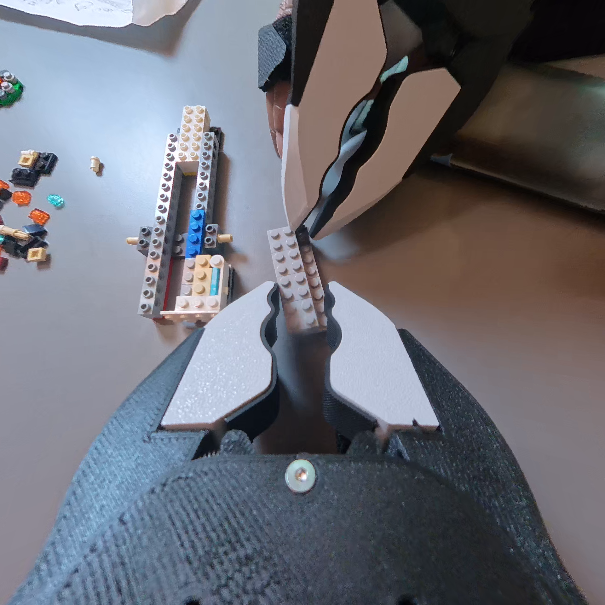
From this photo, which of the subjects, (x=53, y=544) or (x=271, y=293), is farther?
(x=271, y=293)

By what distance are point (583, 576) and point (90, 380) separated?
0.856ft

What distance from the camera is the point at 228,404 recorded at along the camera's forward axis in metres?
0.067

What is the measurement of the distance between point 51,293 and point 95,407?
7.9 cm

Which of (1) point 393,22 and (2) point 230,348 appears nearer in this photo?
(2) point 230,348

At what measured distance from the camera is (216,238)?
0.501ft

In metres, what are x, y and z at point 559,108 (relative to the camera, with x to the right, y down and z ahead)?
(0.173, -0.130, 0.171)

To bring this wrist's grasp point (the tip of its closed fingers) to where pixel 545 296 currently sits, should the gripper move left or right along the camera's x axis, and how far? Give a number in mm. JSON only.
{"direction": "right", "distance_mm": 145}

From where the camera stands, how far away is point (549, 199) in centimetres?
16.8

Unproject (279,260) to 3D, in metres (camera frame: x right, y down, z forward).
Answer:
(-0.013, -0.023, 0.142)

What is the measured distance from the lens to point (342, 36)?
0.306ft

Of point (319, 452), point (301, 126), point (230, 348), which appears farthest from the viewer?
point (319, 452)

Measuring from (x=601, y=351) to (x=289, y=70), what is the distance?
21.6cm

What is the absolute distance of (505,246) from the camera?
16.0 centimetres

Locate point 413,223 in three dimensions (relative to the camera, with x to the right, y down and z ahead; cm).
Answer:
(7.3, -5.2, 16.6)

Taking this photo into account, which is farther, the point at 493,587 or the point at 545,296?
the point at 545,296

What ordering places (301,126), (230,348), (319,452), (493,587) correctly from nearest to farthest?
(493,587)
(230,348)
(301,126)
(319,452)

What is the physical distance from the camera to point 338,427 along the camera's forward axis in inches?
2.93

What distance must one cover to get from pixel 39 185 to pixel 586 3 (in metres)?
0.416

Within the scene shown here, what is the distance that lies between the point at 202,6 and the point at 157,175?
0.188 meters

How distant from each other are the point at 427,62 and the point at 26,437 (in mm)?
275

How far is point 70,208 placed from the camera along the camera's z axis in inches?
6.96

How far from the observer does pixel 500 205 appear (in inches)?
6.61

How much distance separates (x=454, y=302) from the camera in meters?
0.151

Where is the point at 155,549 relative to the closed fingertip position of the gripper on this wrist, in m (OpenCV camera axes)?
(-0.023, 0.049, -0.104)

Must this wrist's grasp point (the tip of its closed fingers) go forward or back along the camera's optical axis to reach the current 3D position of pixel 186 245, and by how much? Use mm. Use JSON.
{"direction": "forward", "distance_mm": 19}

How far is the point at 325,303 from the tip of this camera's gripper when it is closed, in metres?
0.028
